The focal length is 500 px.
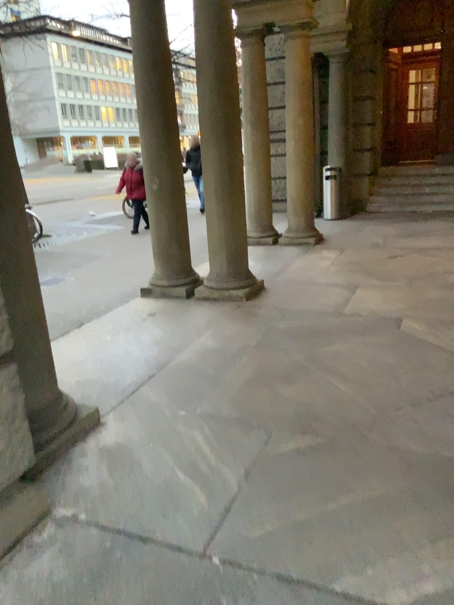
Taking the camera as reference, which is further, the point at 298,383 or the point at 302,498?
the point at 298,383

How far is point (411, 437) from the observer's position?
253cm

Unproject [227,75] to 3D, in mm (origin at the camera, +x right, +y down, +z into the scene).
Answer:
(9, -2036, 4637)

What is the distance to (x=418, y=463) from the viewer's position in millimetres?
2336

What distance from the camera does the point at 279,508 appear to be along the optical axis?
210cm

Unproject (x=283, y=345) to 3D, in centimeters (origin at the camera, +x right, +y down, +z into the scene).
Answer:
(44, 38, 385)

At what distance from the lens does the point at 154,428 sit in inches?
110

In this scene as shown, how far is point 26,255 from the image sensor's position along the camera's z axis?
246 cm

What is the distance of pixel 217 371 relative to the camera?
348 centimetres

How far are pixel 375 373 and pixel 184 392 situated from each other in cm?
124

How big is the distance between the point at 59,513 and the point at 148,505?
39 cm

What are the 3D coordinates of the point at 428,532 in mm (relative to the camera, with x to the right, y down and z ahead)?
(777, 908, 1931)

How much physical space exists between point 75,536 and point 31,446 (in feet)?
1.50

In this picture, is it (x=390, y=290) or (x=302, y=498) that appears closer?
(x=302, y=498)

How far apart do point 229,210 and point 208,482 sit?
10.2 feet

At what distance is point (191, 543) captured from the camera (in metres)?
1.95

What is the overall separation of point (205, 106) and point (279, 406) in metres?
3.10

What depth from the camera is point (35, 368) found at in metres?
2.60

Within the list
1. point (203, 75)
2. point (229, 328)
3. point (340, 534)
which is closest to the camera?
point (340, 534)

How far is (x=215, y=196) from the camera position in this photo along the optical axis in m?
4.92

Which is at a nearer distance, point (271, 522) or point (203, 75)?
point (271, 522)

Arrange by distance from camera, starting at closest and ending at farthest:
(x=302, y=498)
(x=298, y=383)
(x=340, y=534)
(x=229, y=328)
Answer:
1. (x=340, y=534)
2. (x=302, y=498)
3. (x=298, y=383)
4. (x=229, y=328)

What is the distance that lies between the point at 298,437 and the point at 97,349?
2004mm
